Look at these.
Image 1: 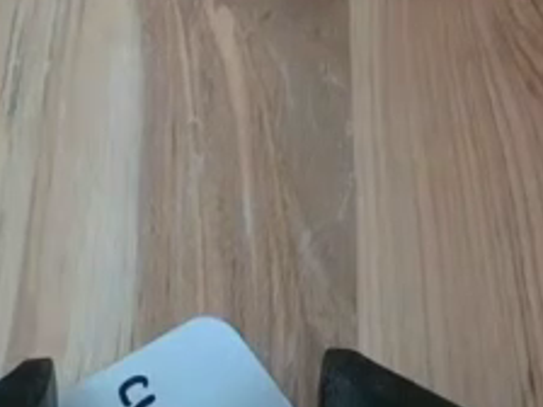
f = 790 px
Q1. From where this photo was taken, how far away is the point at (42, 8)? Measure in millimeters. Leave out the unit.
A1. 158

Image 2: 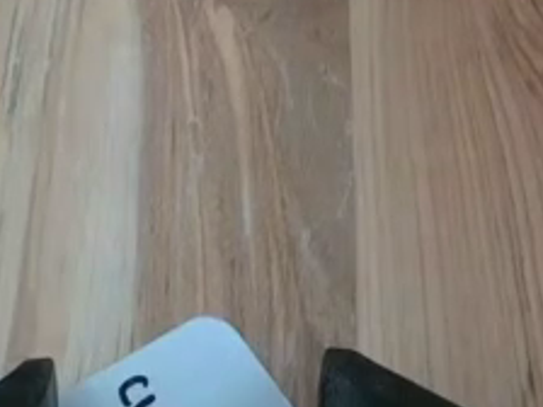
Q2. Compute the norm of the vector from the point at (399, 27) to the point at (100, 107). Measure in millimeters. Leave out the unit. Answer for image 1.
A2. 56

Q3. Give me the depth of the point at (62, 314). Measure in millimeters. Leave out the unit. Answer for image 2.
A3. 123

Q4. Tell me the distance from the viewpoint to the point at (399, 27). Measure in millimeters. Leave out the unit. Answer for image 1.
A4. 151

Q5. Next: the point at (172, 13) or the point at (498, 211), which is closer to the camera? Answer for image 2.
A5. point at (498, 211)

